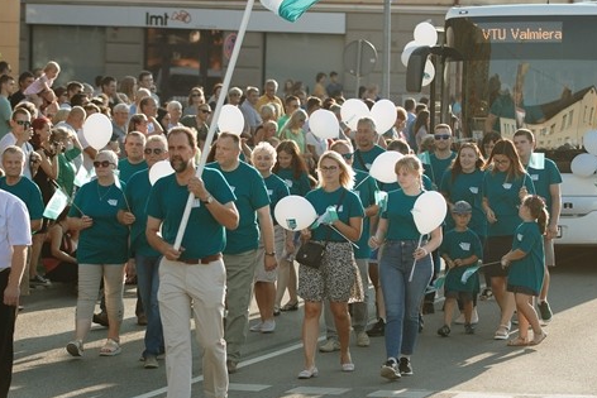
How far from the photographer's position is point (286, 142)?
16992mm

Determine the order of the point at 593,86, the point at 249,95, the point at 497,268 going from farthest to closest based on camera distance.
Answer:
1. the point at 249,95
2. the point at 593,86
3. the point at 497,268

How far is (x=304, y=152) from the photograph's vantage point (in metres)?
23.3

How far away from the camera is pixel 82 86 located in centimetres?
2481

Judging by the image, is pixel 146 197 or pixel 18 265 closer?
pixel 18 265

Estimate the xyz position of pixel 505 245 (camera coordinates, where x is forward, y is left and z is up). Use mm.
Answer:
(16482, -1973, -447)

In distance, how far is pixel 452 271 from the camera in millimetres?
16345

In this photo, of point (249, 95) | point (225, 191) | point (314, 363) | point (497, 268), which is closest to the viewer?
point (225, 191)

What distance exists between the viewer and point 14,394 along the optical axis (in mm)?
12852

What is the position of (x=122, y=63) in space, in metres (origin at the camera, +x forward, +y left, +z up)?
(43.32, 4.40, 3.37)

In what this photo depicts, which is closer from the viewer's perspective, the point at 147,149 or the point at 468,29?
the point at 147,149

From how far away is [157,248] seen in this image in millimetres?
11539

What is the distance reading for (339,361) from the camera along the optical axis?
1461 centimetres

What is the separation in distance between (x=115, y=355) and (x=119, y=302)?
0.51 m

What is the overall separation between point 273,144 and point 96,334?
4525 millimetres

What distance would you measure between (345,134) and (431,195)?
31.2 feet

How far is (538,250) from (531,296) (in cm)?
43

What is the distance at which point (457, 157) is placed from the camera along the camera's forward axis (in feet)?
56.8

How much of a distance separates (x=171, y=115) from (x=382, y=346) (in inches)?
323

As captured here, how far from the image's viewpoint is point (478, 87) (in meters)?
21.3

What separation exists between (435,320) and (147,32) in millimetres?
27226

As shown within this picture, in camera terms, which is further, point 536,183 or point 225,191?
point 536,183

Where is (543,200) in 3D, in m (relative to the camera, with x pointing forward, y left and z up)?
(16.23, -2.30, -0.01)
